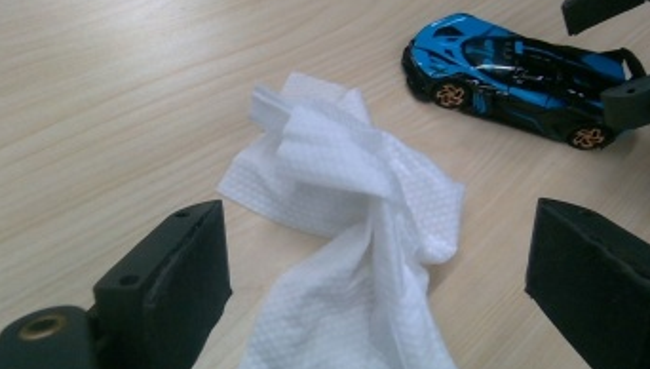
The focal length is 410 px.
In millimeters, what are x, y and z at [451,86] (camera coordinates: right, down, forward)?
(75, -58, 245)

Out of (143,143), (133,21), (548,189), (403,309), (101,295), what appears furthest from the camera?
(133,21)

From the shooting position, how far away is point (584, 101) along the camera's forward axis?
0.24 meters

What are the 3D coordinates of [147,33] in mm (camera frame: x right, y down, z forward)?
(-107, -91, 255)

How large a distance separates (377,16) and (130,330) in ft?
0.92

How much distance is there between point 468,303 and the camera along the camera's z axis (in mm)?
193

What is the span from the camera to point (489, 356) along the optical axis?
0.595 ft

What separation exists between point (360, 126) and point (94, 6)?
188 millimetres

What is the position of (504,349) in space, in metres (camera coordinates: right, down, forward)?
(0.083, 0.076, 0.184)

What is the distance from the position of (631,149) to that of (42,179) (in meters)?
0.34

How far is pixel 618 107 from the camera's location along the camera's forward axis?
0.18 meters

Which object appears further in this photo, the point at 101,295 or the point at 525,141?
the point at 525,141

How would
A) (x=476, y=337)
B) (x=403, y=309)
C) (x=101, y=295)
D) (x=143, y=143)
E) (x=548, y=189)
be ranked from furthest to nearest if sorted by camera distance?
(x=548, y=189) > (x=143, y=143) > (x=476, y=337) > (x=403, y=309) > (x=101, y=295)

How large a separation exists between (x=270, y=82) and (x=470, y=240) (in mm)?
145

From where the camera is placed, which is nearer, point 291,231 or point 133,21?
point 291,231

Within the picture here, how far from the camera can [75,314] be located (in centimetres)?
6.6

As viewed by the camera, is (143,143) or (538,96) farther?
(538,96)

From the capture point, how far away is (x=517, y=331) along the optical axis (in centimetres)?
18.9

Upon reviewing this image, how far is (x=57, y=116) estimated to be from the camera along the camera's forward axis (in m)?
0.21

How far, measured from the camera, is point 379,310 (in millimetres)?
174

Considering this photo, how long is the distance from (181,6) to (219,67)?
0.192 ft

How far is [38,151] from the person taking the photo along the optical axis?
204 mm

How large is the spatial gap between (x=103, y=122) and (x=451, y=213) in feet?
0.59
